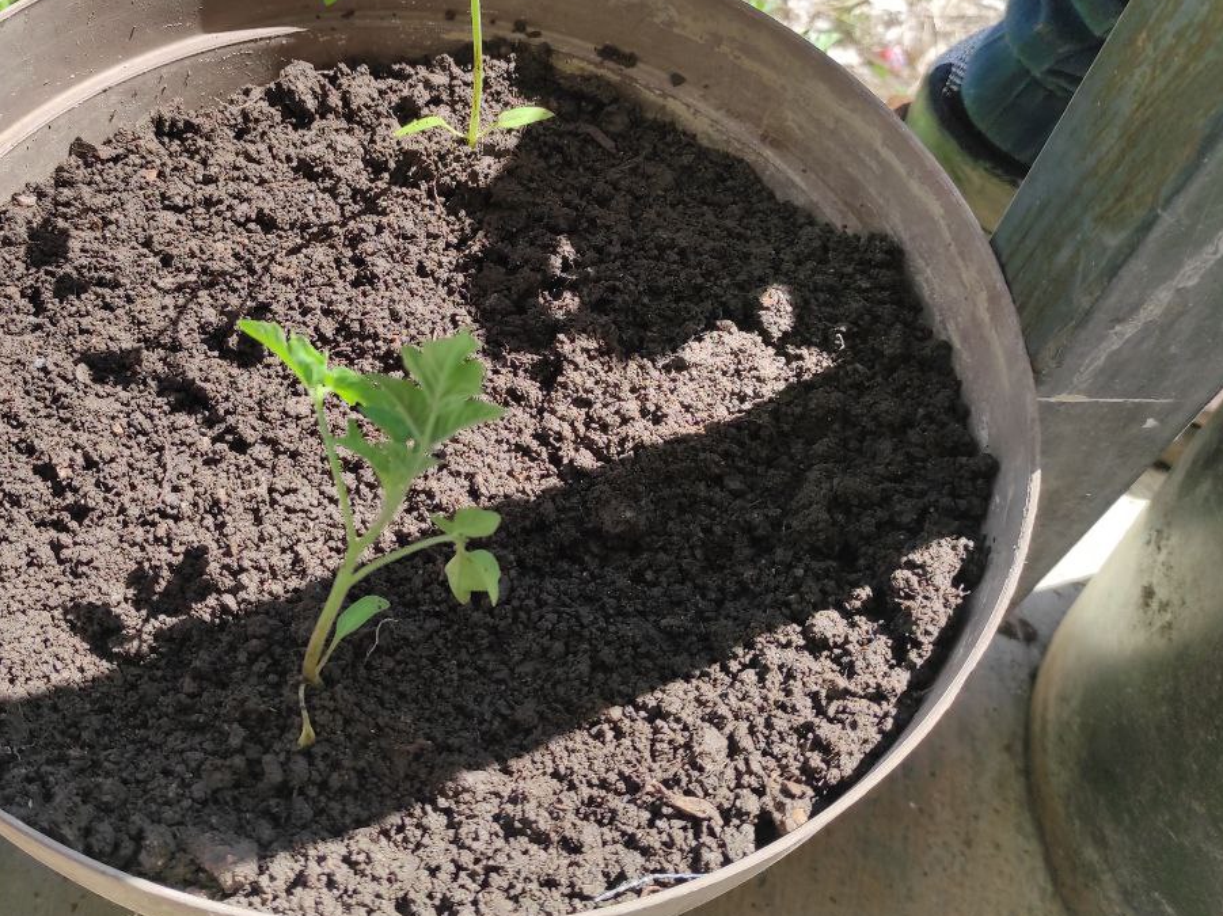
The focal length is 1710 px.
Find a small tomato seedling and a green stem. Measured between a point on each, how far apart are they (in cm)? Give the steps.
Small tomato seedling: at (395, 471), depth ≈ 49.0 cm
Green stem: at (470, 11), depth ≈ 69.0 cm
Difference across the image ≈ 17.3 cm
Depth difference = 69.0 - 49.0 = 20.0 cm
Total distance = √(difference across the image² + depth difference²) = √(17.3² + 20.0²) = 26.4 cm
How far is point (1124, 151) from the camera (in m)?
0.558
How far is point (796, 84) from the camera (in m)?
0.636
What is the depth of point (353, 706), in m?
0.552
